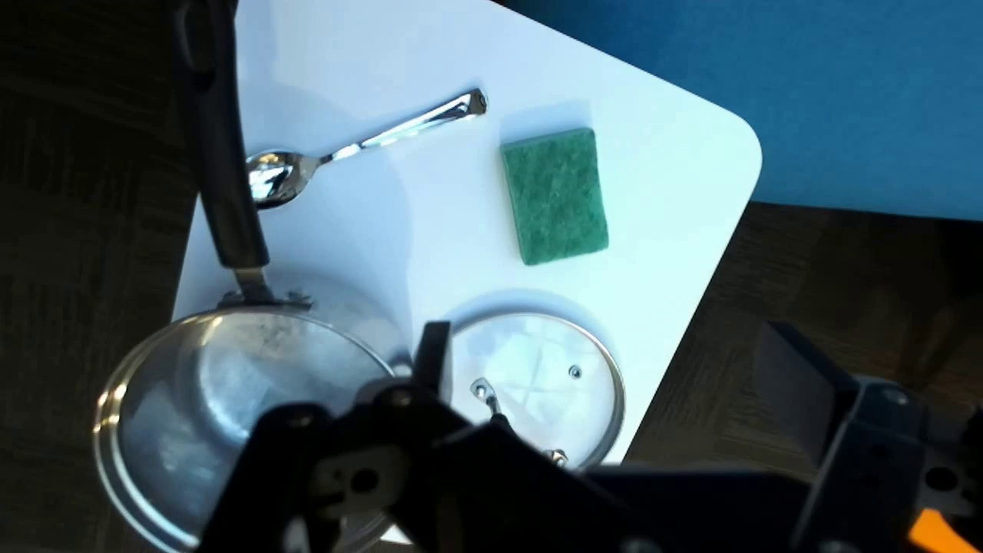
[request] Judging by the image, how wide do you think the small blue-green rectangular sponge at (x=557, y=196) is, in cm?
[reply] About 6.3 centimeters, judging by the image.
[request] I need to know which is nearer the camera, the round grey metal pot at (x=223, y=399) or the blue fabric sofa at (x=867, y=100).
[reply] The round grey metal pot is closer.
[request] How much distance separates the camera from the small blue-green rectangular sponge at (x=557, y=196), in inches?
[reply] I'd say 15.1 inches.
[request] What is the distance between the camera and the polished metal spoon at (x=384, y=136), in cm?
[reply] Close to 35.8 centimeters.
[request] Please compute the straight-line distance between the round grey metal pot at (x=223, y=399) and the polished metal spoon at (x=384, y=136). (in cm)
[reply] 20.4 centimeters or so.
